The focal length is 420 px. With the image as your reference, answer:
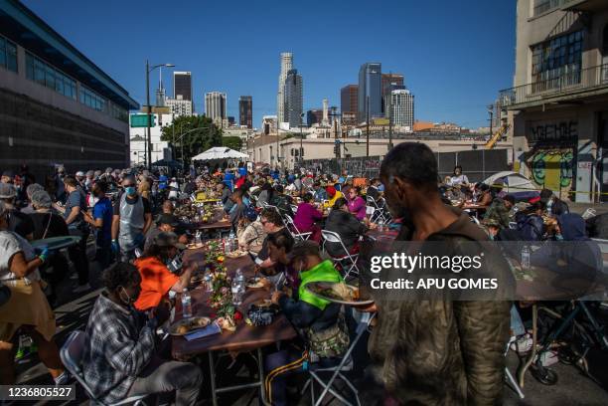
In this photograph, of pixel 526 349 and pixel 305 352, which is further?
pixel 526 349

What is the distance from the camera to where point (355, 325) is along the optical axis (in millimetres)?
4773

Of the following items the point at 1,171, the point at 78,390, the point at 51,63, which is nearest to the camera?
the point at 78,390

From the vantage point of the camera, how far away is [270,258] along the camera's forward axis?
5.15 metres

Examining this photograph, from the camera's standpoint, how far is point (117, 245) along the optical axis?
6977 mm

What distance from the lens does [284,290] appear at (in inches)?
176

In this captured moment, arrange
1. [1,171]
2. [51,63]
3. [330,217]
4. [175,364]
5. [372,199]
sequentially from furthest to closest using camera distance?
[51,63] > [1,171] > [372,199] > [330,217] > [175,364]

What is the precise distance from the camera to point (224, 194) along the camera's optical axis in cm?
1206

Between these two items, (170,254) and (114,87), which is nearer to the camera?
(170,254)

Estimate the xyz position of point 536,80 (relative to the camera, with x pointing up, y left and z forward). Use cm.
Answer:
(674, -1279, 2291)

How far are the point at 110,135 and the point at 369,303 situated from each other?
153ft

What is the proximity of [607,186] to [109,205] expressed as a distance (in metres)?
20.7

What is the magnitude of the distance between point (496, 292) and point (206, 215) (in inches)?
384

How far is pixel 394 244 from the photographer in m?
1.82

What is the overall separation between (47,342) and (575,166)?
23058 mm

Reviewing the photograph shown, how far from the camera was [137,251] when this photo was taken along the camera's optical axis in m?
6.23

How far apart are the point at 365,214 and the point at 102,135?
36314mm

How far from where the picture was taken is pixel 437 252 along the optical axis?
1509 mm

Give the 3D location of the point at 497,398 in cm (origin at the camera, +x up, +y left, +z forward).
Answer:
(-71, -71, 153)

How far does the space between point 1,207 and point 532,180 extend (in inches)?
981

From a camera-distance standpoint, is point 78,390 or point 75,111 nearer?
point 78,390

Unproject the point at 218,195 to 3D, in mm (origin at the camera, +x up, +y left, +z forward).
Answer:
(291, 3357, 16297)

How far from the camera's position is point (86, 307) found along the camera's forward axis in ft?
21.2
